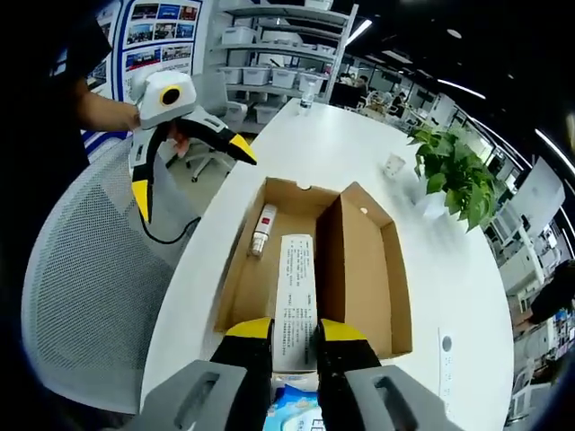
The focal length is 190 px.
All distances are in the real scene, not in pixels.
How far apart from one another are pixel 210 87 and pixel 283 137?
1284mm

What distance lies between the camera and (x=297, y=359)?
0.091 meters

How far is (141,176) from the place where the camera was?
0.149 meters

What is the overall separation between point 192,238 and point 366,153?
75.0 centimetres

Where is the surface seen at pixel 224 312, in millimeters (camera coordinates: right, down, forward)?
(-91, 104, 213)

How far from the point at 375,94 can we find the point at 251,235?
5.752m

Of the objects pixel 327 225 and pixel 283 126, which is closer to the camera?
pixel 327 225

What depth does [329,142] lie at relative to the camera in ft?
2.434

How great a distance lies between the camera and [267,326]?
9.4 cm

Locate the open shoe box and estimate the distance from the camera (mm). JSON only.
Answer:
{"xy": [359, 269], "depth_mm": 286}

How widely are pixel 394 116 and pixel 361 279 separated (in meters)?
5.707

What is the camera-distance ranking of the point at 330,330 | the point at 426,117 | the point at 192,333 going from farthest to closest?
1. the point at 426,117
2. the point at 192,333
3. the point at 330,330

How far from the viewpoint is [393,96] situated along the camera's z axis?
4.124 metres

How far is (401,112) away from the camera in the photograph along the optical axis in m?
4.084

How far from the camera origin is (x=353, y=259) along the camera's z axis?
0.940 ft

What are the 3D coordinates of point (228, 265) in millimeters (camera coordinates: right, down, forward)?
(-121, 62, 325)

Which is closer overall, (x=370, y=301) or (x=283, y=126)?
(x=370, y=301)

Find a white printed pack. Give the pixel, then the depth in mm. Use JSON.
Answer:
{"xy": [296, 301], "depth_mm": 122}

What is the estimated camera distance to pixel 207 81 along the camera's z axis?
1.145 m
